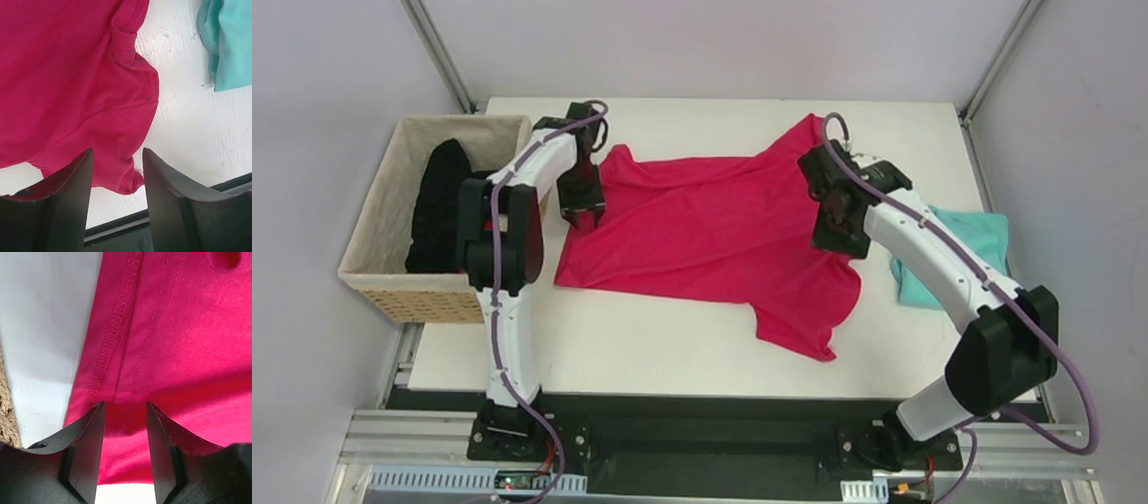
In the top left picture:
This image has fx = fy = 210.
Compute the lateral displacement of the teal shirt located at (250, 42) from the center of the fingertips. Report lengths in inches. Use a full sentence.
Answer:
Laterally, the teal shirt located at (250, 42) lies away from the gripper tips by 5.9 in right.
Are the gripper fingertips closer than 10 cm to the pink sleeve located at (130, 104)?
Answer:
nope
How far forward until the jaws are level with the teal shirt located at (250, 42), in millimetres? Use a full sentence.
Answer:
The teal shirt located at (250, 42) lies ahead of the gripper tips, along the gripper axis, by 139 mm.
